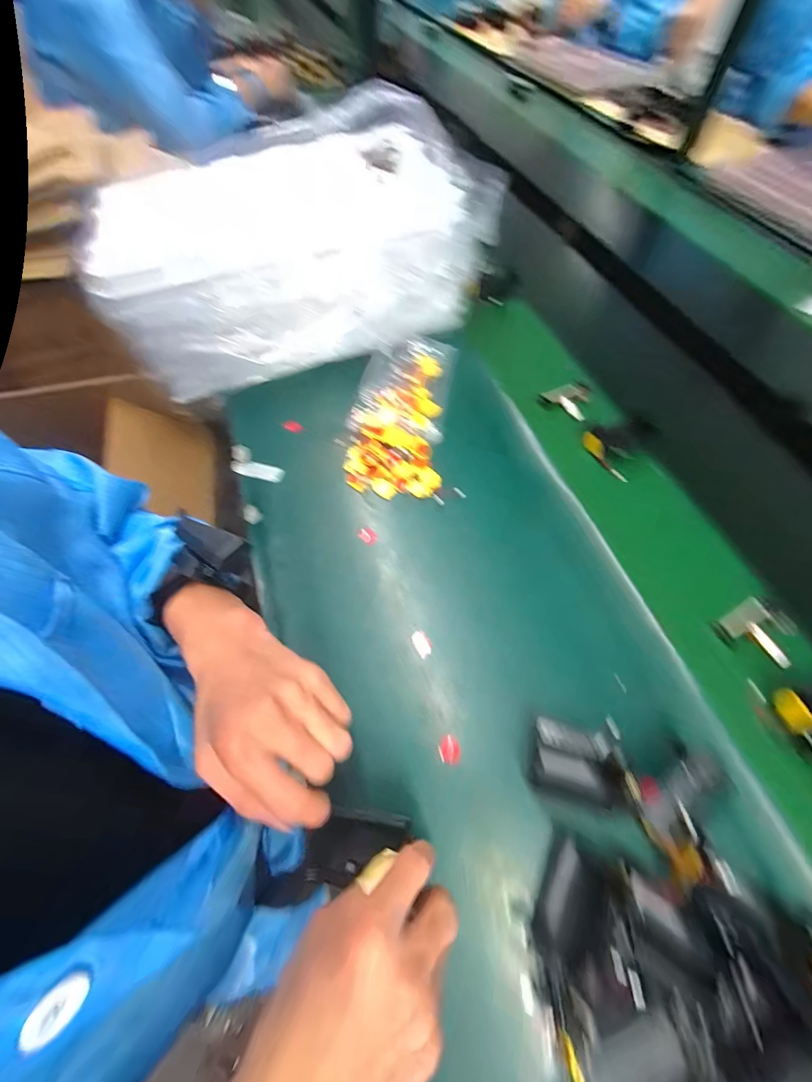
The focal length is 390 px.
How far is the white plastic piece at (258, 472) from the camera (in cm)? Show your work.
Edge pixels: (231, 465), (283, 476)
Real size: about 6.7 cm
Apparent size = sqrt((283 - 231)^2 + (476 - 465)^2) = 53 px
Distance from the camera = focal length * real size / apparent size = 390 * 6.7 / 53 = 49.3 cm
